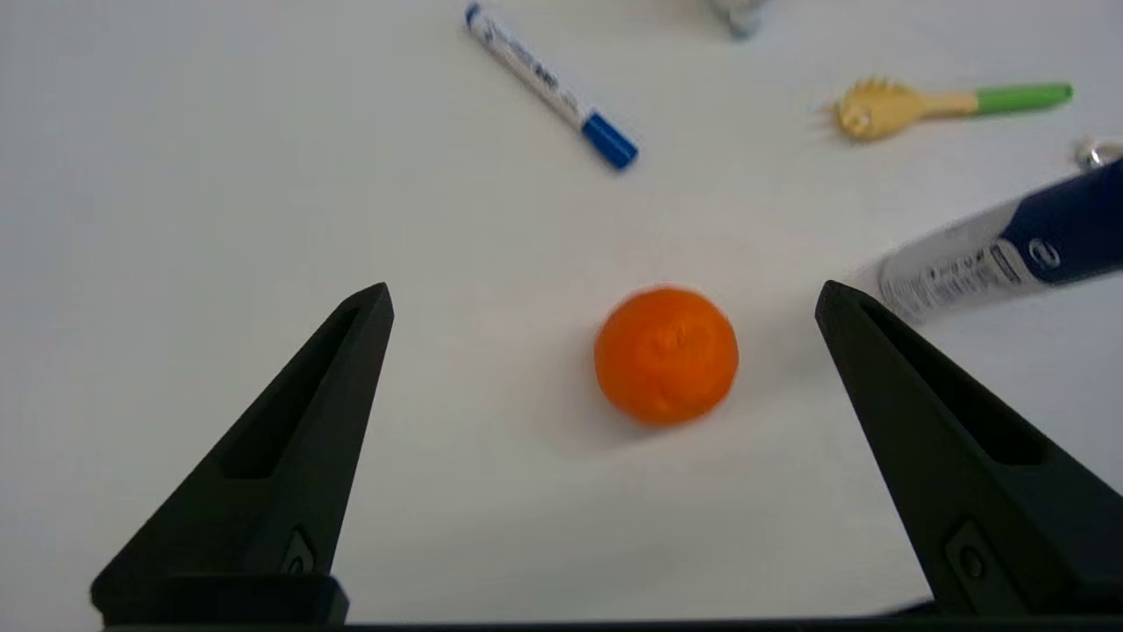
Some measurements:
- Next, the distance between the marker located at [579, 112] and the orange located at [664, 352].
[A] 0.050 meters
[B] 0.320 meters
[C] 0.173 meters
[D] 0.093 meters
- [C] 0.173 meters
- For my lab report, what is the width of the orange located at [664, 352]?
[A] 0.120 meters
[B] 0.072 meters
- [B] 0.072 meters
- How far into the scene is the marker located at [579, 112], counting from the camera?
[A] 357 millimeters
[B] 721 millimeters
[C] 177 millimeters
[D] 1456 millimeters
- [A] 357 millimeters
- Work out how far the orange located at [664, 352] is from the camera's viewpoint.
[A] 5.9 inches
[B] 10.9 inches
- [B] 10.9 inches
